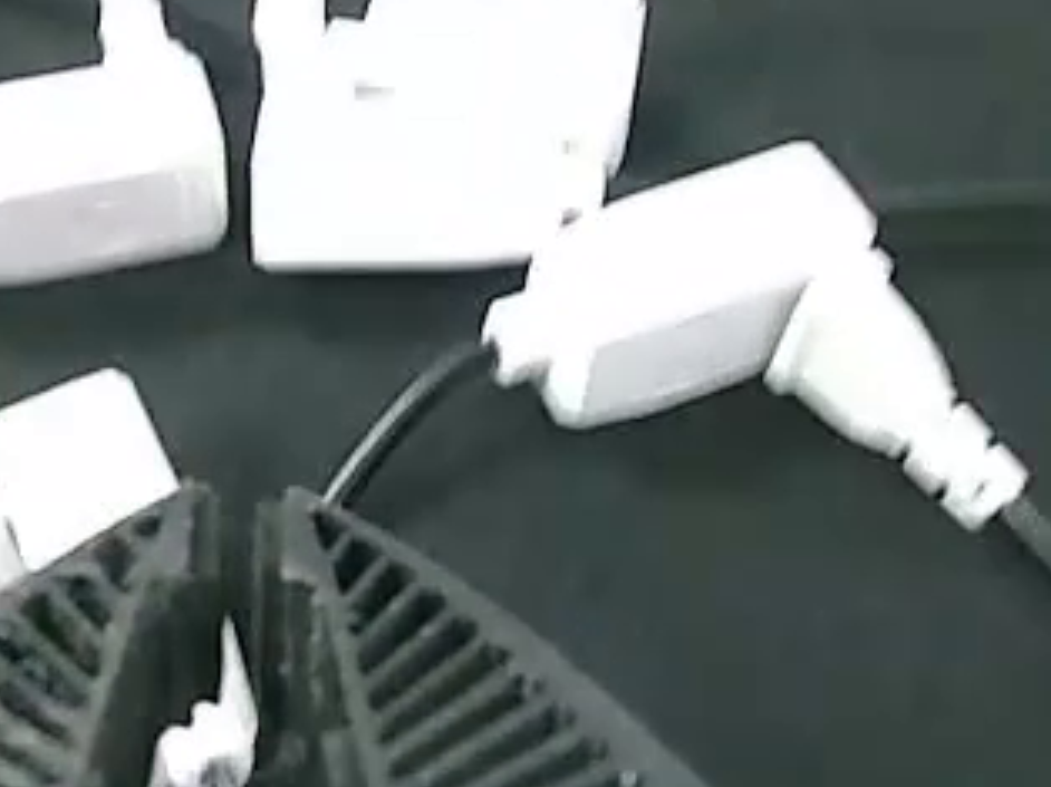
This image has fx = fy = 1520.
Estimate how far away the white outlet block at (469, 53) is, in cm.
24.3
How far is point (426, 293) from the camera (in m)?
0.238
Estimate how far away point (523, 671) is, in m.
0.102
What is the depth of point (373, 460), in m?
0.217
